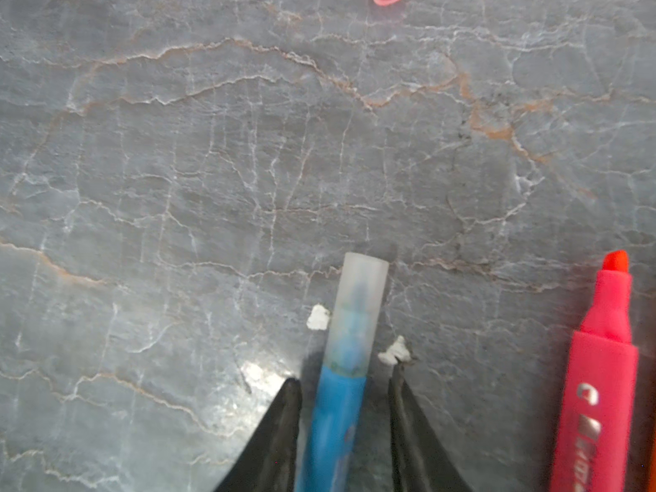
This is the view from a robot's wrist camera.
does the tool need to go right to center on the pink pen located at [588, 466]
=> Yes
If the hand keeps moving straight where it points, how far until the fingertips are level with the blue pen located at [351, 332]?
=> 9 mm
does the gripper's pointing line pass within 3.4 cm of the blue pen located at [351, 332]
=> Yes
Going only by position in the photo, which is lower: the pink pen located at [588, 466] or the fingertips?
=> The pink pen located at [588, 466]
